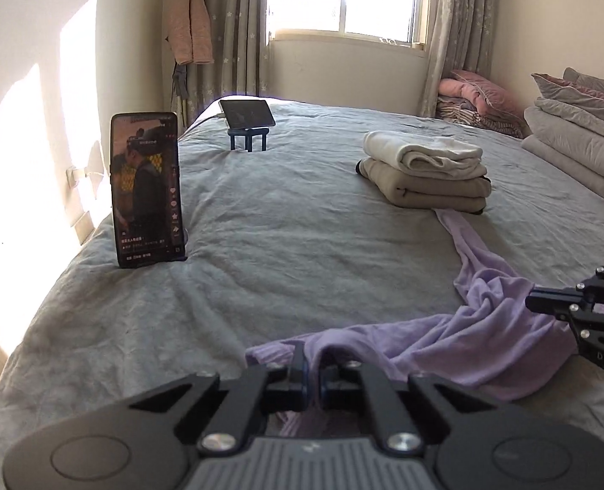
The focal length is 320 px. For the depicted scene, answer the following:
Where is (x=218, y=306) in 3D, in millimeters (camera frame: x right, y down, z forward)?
(-70, 50, 255)

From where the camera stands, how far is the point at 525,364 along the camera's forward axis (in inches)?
7.69

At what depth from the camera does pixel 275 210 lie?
0.413m

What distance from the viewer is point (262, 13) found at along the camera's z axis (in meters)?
1.849

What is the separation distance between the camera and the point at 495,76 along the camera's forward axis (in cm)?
217.8

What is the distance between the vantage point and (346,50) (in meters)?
2.187

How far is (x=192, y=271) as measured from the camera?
0.966ft

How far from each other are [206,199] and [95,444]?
1.335 feet

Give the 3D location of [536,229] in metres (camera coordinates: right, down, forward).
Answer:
(0.418, -0.039, 0.456)

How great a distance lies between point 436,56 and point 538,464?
9.251ft

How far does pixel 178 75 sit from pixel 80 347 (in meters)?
2.313

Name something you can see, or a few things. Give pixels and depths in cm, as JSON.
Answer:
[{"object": "purple garment", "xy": [464, 239], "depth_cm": 37.4}, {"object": "upright phone", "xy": [146, 189], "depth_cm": 30.5}]

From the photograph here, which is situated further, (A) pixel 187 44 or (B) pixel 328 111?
(A) pixel 187 44

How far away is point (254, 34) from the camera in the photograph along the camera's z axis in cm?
193.2

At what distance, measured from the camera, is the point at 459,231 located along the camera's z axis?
0.386 metres

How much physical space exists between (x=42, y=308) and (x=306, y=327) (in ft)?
0.844

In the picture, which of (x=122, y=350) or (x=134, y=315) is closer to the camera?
(x=122, y=350)

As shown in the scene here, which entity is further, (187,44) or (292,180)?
(187,44)
